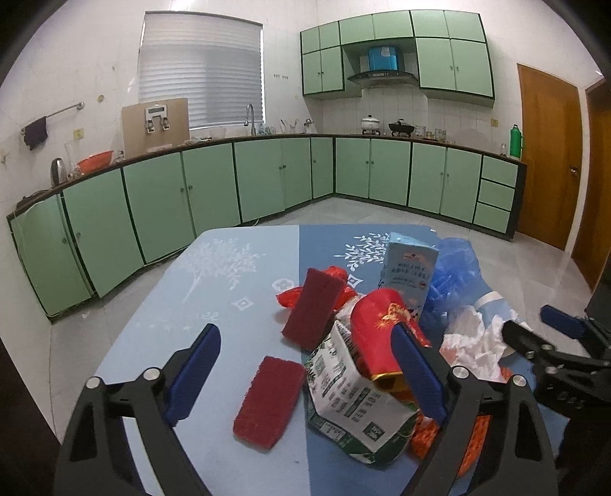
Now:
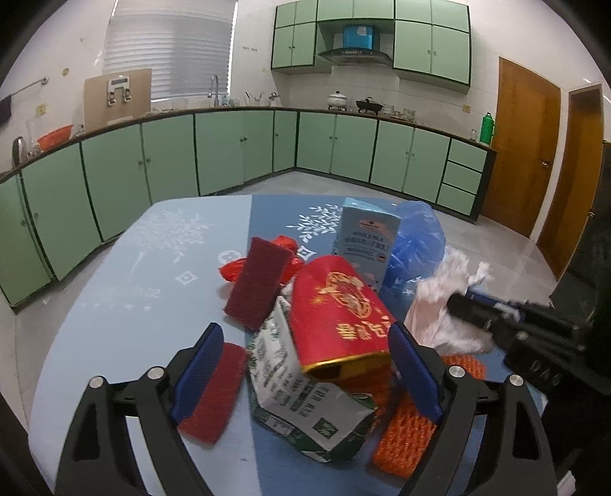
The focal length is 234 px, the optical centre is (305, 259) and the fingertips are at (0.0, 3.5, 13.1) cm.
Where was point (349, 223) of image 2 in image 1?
[395, 256]
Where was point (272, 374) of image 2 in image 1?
[331, 385]
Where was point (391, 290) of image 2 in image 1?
[431, 315]
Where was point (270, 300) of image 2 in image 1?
[325, 323]
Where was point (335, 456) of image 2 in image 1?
[380, 457]
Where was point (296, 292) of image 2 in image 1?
[359, 317]
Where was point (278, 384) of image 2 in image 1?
[336, 393]
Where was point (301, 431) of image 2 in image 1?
[351, 435]
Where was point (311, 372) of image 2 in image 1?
[373, 383]
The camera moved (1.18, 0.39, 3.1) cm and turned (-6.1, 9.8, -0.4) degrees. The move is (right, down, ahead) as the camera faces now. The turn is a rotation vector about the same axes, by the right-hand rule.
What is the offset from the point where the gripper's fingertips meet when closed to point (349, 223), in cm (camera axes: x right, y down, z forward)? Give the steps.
In image 1: (395, 256)
Lens distortion: small
Corrected for the turn = (395, 256) rotated by (6.1, -9.8, 0.4) degrees = (352, 232)
Disparity in y = 232 - 223 = 9 px, too small to triangulate
Depth: about 19.1 cm
Right of the camera = (x - centre x) * depth / focal length = (349 - 305) * 19.1 / 234 = 3.6 cm
Down from the camera = (y - centre y) * depth / focal length = (223 - 259) * 19.1 / 234 = -2.9 cm
From the fingertips = (right, down, depth) - fingertips = (3.6, -2.9, 19.1) - (0.0, 3.5, 13.1) = (3.6, -6.4, 6.0) cm
Between the fingers? no
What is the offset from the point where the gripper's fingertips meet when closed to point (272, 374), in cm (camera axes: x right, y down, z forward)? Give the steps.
In image 1: (331, 385)
Lens distortion: too large to triangulate
Depth: about 14.1 cm
Right of the camera: about -2.2 cm
Down from the camera: about 7.7 cm
From the fingertips = (right, down, depth) - fingertips = (-2.2, 7.7, 14.1) - (0.0, 3.5, 13.1) = (-2.2, 4.2, 1.0) cm
Between the fingers? no
